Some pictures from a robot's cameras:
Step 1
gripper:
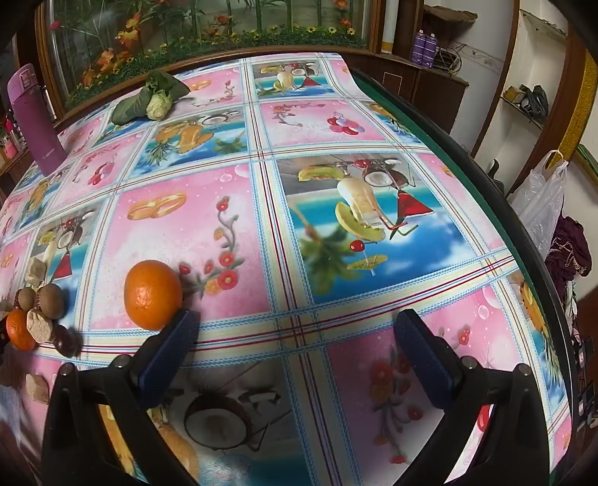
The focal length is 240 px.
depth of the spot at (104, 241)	0.136 m
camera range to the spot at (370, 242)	0.141 m
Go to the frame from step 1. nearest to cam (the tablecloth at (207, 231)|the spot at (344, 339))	the spot at (344, 339)
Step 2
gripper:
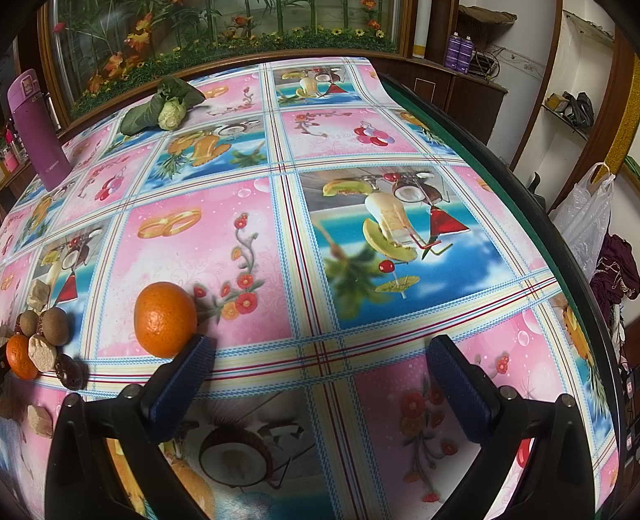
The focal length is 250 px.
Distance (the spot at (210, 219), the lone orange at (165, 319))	0.089 m
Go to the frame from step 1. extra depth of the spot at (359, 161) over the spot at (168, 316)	0.099 m
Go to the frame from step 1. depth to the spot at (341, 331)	0.108 m
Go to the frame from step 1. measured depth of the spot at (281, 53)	0.835 m
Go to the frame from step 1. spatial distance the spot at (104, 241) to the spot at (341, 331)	0.180 m
